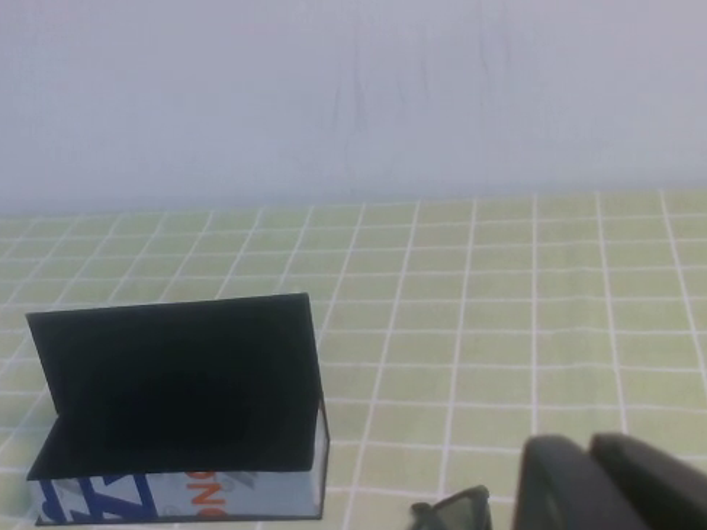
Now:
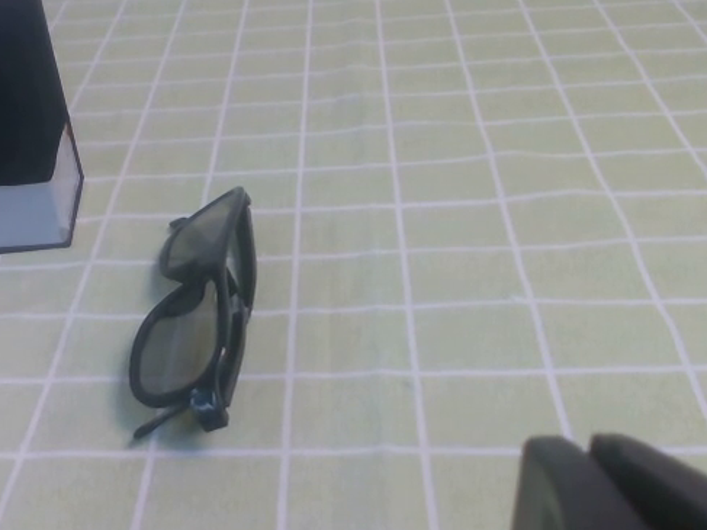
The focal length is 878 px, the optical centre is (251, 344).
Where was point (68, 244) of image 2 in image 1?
[320, 517]
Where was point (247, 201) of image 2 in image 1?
[487, 498]
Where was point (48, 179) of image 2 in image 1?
[309, 468]
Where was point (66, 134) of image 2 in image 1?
[320, 412]
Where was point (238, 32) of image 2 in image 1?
[465, 275]
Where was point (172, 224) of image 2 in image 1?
[414, 507]
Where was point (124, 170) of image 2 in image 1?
[365, 433]
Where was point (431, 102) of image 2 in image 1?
[663, 380]
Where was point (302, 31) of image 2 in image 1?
[528, 278]
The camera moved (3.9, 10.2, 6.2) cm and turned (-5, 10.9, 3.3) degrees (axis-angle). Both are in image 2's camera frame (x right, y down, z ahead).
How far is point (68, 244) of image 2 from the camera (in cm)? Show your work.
Same point in image 1: (320, 517)
Lens distortion: small
Corrected for the turn = (320, 517) rotated by (5, -10.9, -3.3) degrees = (160, 439)
Shift in y = 439 − 244 = 195 px
Pixels from centre = 439 − 344 = 95 px
Depth = (focal length × move down − pixels from centre × move ahead) / shift = (878 × 10.2 − 95 × 6.2) / 195 = (8955.6 − 589) / 195 = 8366.6 / 195 = 42.9 cm
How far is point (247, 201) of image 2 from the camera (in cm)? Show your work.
Same point in image 1: (487, 498)
Lens distortion: small
Corrected for the turn = (487, 498) rotated by (5, -10.9, -3.3) degrees = (319, 408)
Shift in y = 408 − 201 = 207 px
Pixels from centre = 408 − 344 = 64 px
Depth = (focal length × move down − pixels from centre × move ahead) / shift = (878 × 10.2 − 64 × 6.2) / 207 = (8955.6 − 396.8) / 207 = 8558.8 / 207 = 41.3 cm
